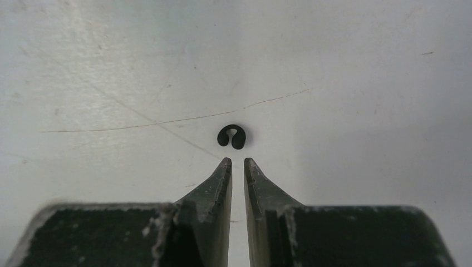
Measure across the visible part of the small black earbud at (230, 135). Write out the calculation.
Physical size ≈ 2.6 cm
Edges: (218, 133), (245, 139)
Size in pixels = √((245 − 218)² + (139 − 133)²) = 28 px
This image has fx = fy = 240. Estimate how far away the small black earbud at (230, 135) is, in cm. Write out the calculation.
Distance = focal length × physical size / size in pixels = 240 × 2.6 / 28 = 22.3 cm
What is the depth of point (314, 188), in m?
0.245
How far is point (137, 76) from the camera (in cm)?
22.0
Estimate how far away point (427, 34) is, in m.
0.215
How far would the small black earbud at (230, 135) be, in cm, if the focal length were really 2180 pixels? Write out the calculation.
Distance = focal length × physical size / size in pixels = 2180 × 2.6 / 28 = 202.4 cm
